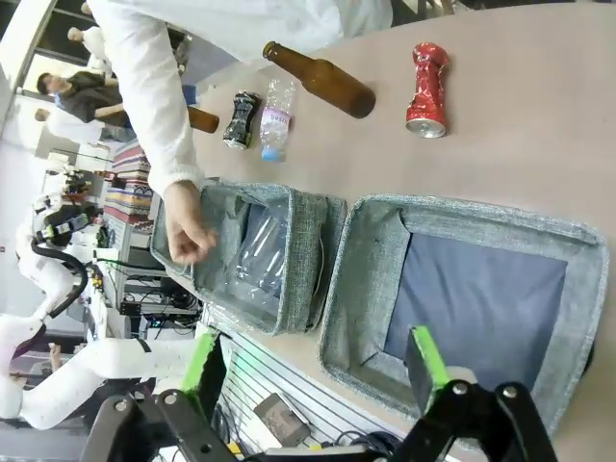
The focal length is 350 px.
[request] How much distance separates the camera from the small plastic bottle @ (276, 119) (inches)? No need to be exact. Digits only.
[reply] 25
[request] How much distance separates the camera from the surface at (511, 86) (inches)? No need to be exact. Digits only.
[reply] 14
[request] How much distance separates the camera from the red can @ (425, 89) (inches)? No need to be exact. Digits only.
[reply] 16
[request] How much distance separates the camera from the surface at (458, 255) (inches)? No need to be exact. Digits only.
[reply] 15
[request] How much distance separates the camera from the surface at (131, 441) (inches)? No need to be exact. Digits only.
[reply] 3
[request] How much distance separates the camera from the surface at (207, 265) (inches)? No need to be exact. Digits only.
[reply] 28
